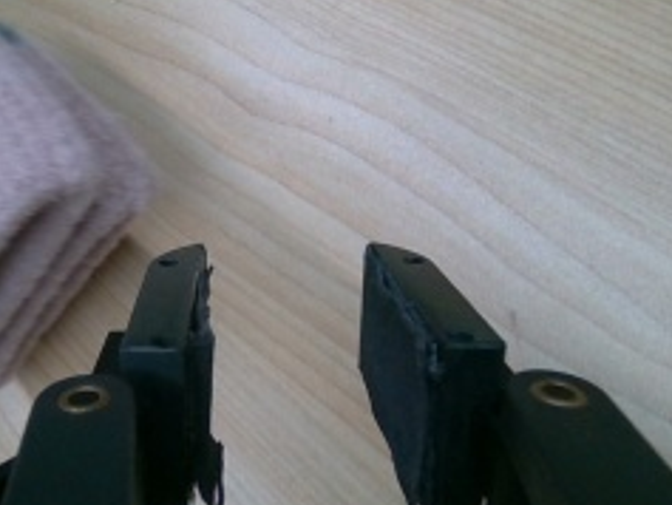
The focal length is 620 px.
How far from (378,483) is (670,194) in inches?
4.11

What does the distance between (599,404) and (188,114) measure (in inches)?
5.98

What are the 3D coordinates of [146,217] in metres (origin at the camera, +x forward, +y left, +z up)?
(0.180, 0.058, 0.011)

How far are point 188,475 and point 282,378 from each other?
90mm

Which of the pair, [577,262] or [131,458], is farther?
[577,262]

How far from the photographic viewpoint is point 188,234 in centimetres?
17.8

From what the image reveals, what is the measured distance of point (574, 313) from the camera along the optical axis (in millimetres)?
165

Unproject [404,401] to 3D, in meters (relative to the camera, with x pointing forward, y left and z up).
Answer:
(0.083, -0.009, -0.020)

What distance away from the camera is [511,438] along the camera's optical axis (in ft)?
0.231

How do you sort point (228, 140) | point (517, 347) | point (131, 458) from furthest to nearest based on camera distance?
point (228, 140) → point (517, 347) → point (131, 458)

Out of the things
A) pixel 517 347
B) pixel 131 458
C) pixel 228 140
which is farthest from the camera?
pixel 228 140

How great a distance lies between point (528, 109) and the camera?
0.182m

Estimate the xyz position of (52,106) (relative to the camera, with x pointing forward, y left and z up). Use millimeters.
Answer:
(135, 66, 34)

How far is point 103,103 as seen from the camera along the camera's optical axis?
19.3cm

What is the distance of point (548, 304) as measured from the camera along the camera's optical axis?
166 millimetres

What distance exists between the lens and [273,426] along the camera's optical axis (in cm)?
16.0

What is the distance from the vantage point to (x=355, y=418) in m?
0.160

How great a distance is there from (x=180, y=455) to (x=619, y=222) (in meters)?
0.137

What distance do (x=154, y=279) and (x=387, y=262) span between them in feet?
0.114

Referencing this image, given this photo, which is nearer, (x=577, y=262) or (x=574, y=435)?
(x=574, y=435)

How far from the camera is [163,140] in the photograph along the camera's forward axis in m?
0.188
